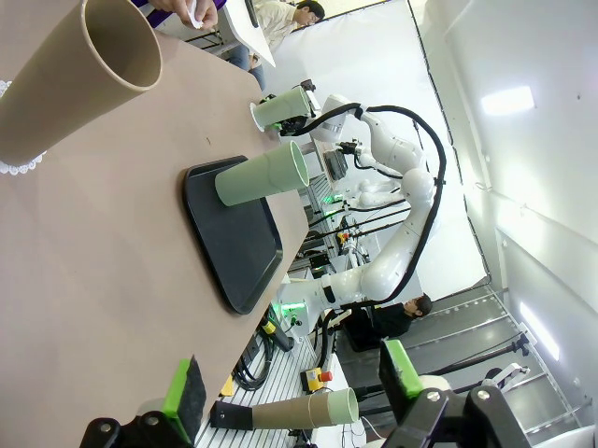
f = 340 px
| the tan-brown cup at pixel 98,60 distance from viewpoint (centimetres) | 15.0 |
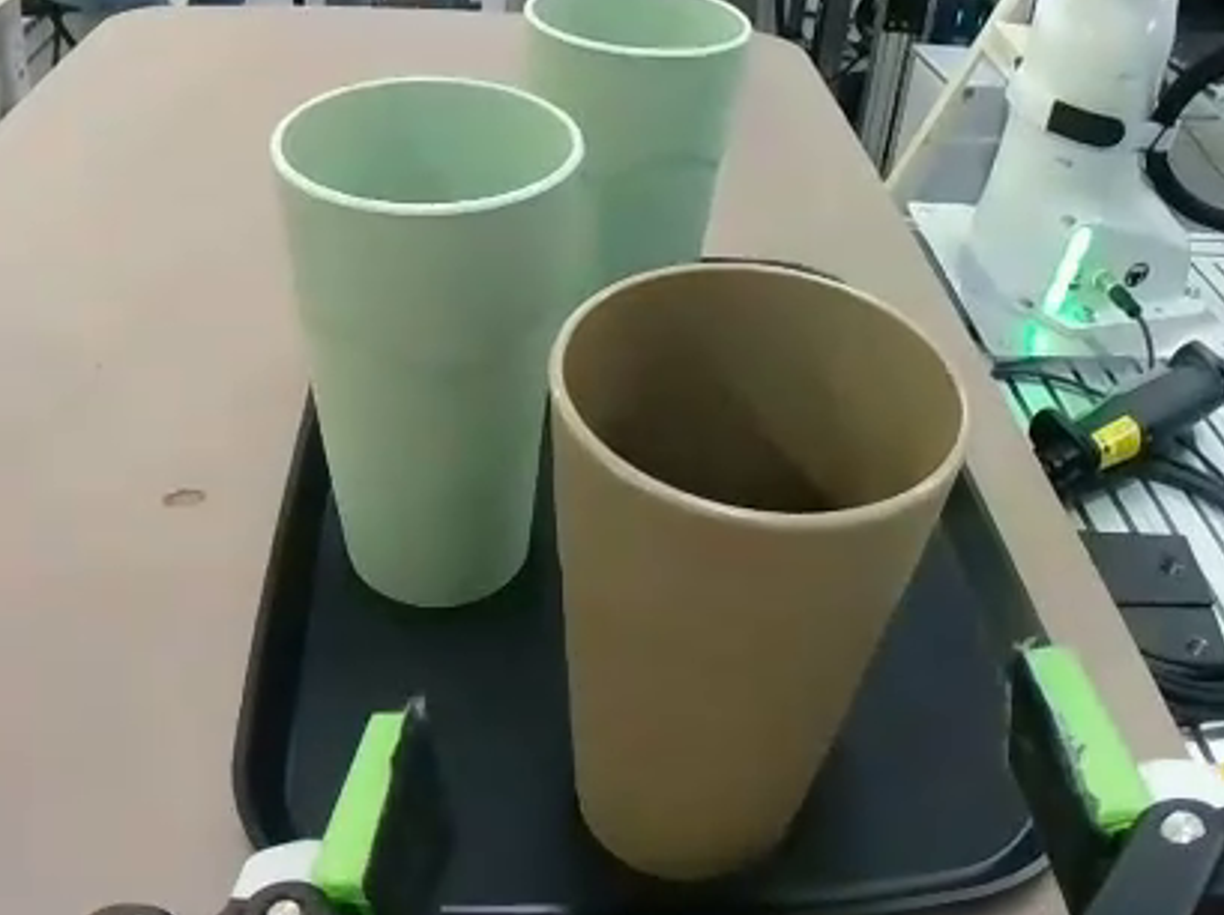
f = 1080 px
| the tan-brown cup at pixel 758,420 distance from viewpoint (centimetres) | 25.5 |
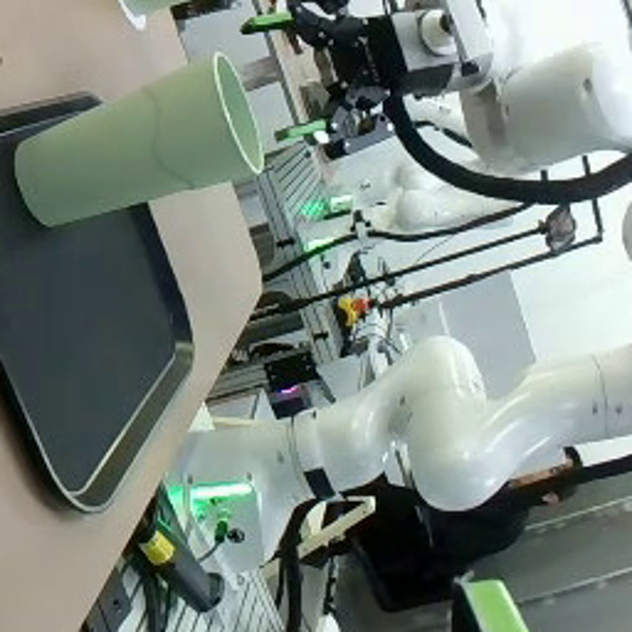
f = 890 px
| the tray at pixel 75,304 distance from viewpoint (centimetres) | 63.9 |
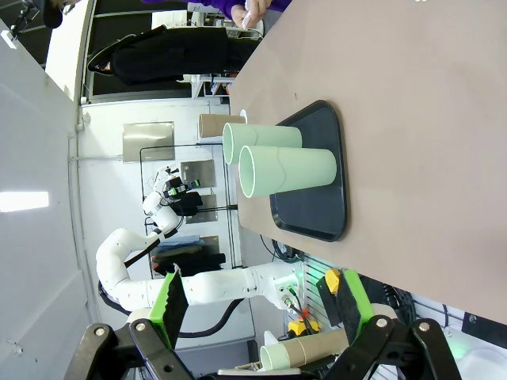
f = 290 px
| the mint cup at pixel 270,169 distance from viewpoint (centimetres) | 44.5 |
